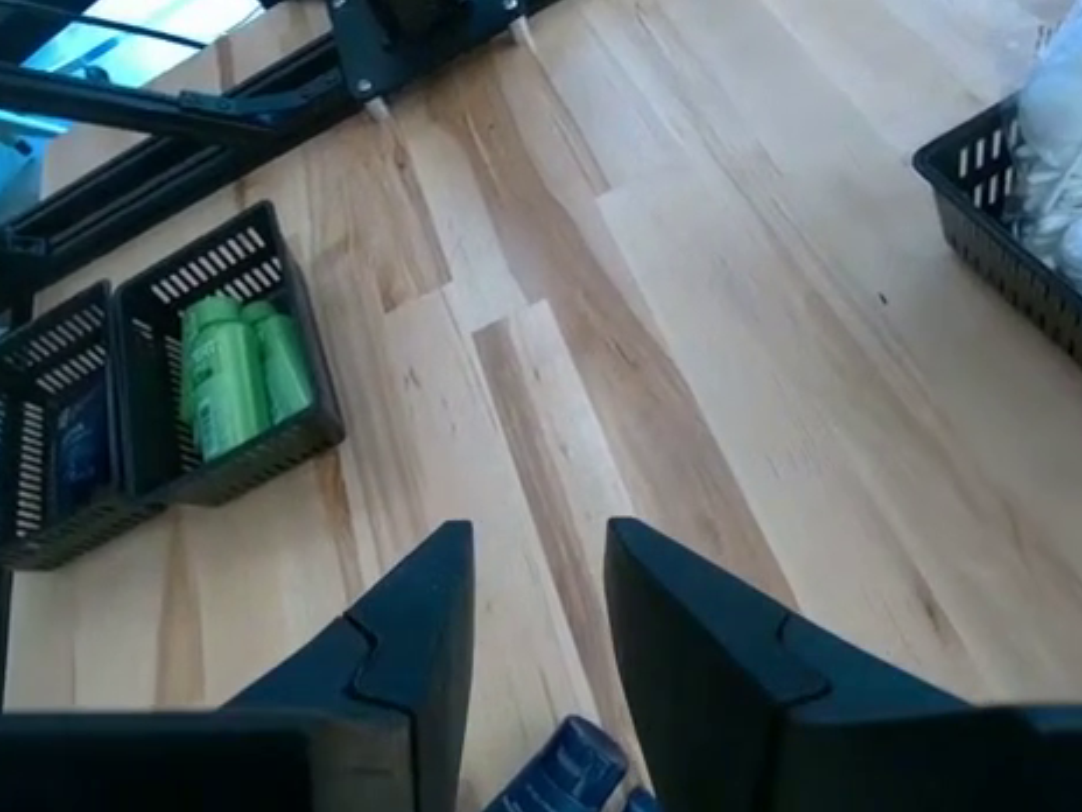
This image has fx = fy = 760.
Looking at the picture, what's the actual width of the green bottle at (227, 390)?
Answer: 3.9 centimetres
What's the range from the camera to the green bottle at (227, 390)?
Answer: 38.8 centimetres
